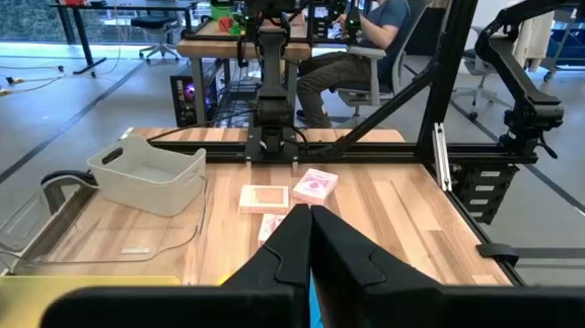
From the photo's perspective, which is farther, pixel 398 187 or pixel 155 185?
pixel 398 187

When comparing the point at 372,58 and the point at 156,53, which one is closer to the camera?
the point at 372,58

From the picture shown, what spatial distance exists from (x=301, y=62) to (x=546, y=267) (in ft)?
5.517

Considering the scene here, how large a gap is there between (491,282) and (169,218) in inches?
21.23

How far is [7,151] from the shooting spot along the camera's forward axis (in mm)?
2397

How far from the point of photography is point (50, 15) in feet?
13.568

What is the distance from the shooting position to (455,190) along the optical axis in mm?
832

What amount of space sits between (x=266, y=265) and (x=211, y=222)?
55.2 cm

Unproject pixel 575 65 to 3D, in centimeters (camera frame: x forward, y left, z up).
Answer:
(405.8, -344.1, 120.3)

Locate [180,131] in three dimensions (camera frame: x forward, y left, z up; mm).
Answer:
(902, 310, 91)

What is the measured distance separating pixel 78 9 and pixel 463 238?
15.776 feet

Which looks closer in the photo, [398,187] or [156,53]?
[398,187]

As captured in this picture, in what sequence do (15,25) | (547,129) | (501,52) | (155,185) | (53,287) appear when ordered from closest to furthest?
(53,287) → (155,185) → (547,129) → (501,52) → (15,25)

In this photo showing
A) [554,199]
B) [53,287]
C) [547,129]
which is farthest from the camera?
[554,199]

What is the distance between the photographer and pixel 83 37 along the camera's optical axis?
3.988 meters

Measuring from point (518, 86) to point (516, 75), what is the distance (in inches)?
1.37

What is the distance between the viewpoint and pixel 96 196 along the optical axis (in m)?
0.639

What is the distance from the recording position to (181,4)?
381.6 cm

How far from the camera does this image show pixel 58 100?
3246mm

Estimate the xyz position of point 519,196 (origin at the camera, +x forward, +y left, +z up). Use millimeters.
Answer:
(2116, -1447, -210)

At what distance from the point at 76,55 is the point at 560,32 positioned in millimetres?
5940

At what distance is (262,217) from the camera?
610 mm

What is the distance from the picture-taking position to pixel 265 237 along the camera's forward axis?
542mm
